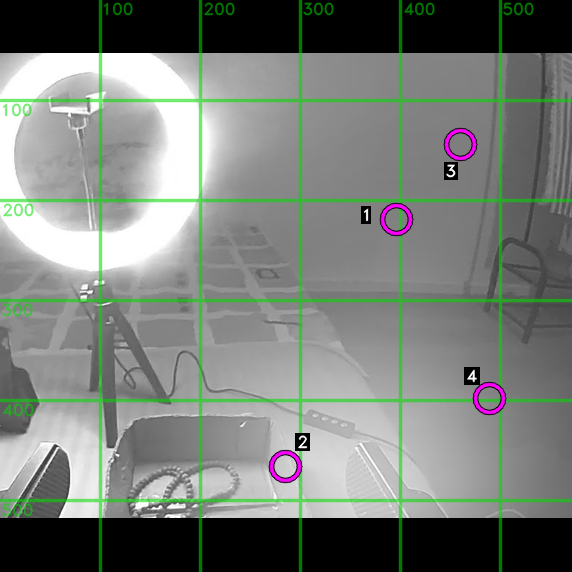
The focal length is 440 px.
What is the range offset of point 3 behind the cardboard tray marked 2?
146 cm

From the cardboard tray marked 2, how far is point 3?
188 cm

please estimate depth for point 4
125 cm

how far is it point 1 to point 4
95 cm

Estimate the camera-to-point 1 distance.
194 cm

